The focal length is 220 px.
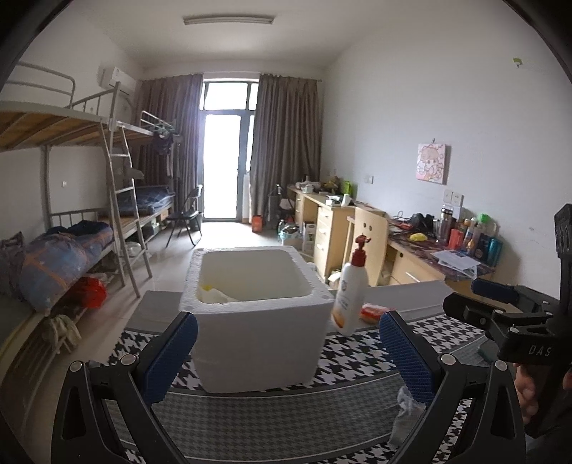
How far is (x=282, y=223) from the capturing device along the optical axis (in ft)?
9.891

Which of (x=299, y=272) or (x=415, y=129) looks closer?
(x=299, y=272)

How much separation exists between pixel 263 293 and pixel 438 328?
1.380 ft

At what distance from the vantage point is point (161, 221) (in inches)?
113.47

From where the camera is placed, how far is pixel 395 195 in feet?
5.902

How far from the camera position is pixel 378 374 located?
1.017 ft

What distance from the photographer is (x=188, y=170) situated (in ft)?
10.584

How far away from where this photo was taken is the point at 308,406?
0.838ft

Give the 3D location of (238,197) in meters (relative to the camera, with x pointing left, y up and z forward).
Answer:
(0.881, 0.915, 3.789)

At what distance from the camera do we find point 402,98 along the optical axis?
57.79 inches

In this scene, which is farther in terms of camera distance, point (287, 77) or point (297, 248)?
point (287, 77)

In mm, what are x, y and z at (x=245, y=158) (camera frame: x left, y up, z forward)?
(732, 1570, 3575)

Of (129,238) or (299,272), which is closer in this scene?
(299,272)

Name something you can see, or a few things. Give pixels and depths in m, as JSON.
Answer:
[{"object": "red packet", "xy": [371, 314], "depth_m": 0.444}, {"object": "white foam box", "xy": [257, 321], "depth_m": 0.223}, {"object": "houndstooth cloth", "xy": [271, 420], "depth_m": 0.229}]

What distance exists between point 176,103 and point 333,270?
359.3 cm

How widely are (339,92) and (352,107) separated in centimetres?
56.1

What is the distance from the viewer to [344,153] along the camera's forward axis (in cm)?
277.2

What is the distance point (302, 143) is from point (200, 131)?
1786mm
